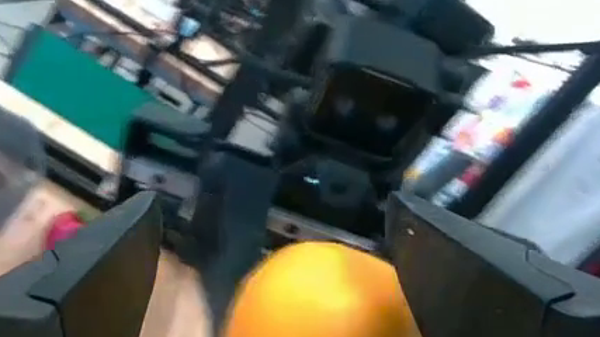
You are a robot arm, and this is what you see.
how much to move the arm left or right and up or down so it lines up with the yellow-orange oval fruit 0.3 in to the right and 0.5 in down.
